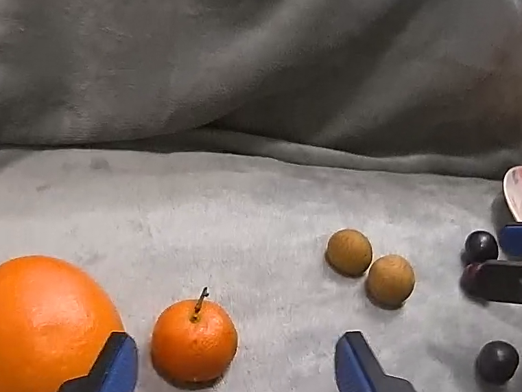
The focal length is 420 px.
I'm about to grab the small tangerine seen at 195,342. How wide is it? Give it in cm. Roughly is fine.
approx. 4 cm
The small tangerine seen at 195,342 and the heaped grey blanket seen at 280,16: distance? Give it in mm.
approx. 208 mm
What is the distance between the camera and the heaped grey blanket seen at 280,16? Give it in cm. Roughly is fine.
approx. 25 cm
